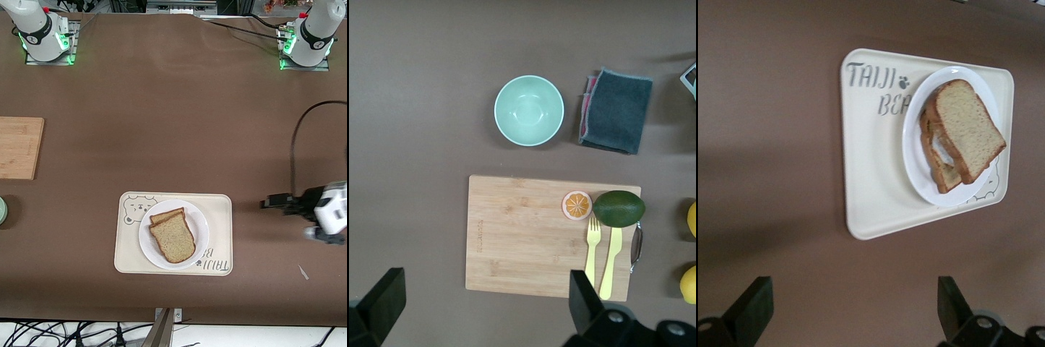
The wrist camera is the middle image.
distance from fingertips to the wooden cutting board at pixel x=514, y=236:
393 millimetres
